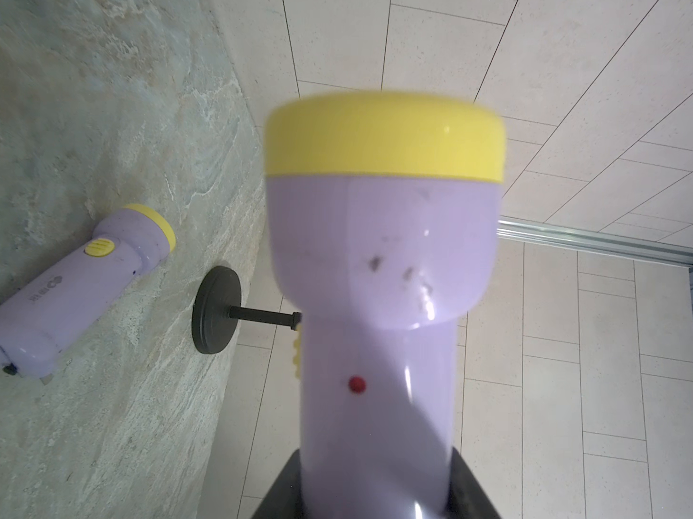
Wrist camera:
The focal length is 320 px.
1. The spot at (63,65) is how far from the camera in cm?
around 22.1 cm
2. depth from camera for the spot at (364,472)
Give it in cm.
around 6.6 cm
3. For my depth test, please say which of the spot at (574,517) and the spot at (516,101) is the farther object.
the spot at (574,517)
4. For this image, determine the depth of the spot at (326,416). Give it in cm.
around 6.8 cm
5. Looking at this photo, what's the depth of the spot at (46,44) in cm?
around 21.0 cm
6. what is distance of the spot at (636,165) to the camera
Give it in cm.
around 45.0 cm
